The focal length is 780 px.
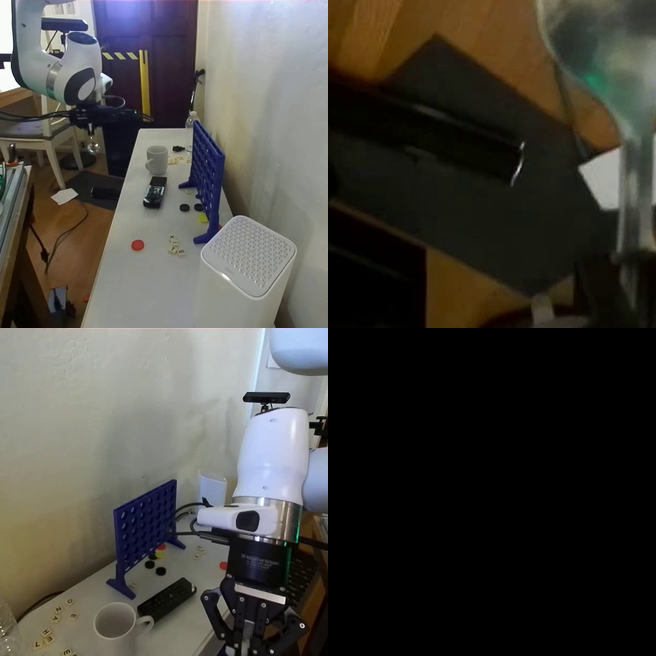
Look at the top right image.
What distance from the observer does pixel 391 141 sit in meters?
1.236

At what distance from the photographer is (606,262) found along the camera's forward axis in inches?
6.30

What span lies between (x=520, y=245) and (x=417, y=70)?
0.445m

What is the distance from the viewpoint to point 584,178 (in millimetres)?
1362

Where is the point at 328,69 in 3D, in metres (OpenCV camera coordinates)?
(-0.248, -0.143, 1.199)

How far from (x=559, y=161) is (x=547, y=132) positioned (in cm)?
6.8

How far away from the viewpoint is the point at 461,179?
1355 mm

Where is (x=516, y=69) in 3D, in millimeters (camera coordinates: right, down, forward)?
(38, -144, 1205)

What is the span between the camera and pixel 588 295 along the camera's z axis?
148 millimetres

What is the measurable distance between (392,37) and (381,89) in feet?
0.327

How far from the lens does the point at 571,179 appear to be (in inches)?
53.68

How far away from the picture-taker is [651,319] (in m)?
0.157

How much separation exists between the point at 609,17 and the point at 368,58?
3.430 feet

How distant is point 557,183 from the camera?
53.80 inches

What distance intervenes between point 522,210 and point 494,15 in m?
0.412

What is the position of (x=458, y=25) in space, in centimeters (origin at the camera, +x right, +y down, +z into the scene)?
(-4.8, -19.8, 114.1)

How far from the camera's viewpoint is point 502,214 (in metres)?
1.420
